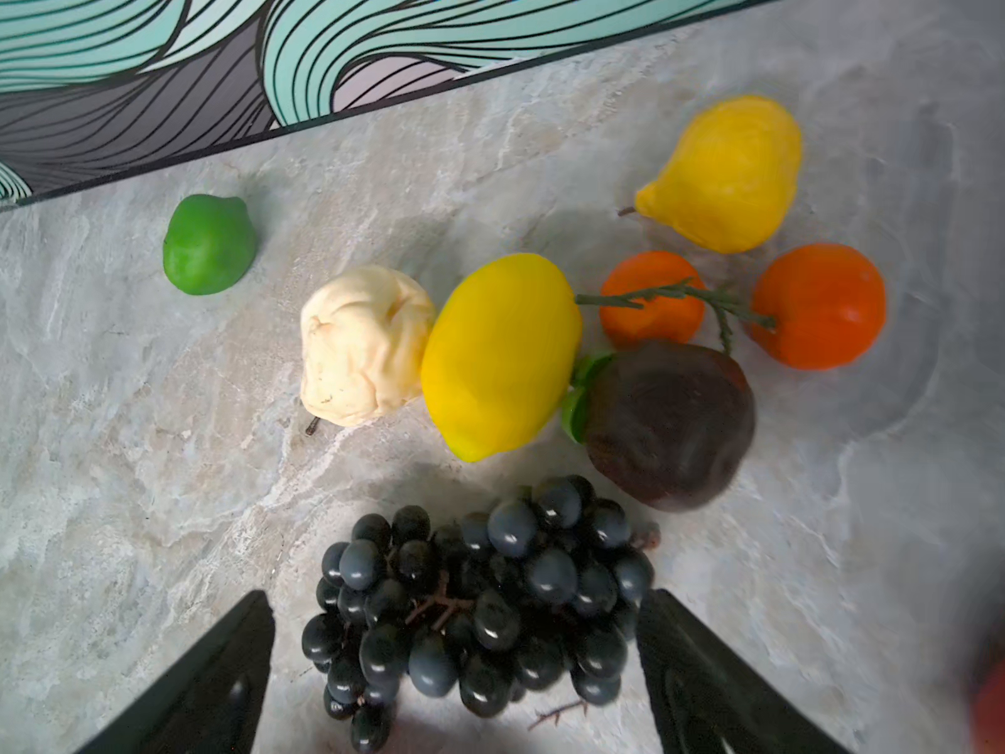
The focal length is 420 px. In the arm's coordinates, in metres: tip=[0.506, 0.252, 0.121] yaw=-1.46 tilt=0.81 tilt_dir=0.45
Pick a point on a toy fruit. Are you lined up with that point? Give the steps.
Toy fruit: at (497, 367)
Going straight down, the gripper lands at: (512, 571)
Error right in the image ≈ -0.001 m
Error up in the image ≈ 0.073 m
Image right, in the arm's axes = (cos(yaw), sin(yaw)) = (cos(-1.46), sin(-1.46)) = (0.111, -0.994)
Image up, in the arm's axes = (-sin(yaw), cos(yaw)) = (0.994, 0.111)
Move = error right × image right + error up × image up = -0.001 × (0.111, -0.994) + 0.073 × (0.994, 0.111) = (0.072, 0.009) m
New position = tip + move = (0.506, 0.252) + (0.072, 0.009) = (0.578, 0.261) m
Length of the move = √(0.072² + 0.009²) = 0.073 m
Lined up (within 0.02 m)? 0.073 ≥ 0.02, so no
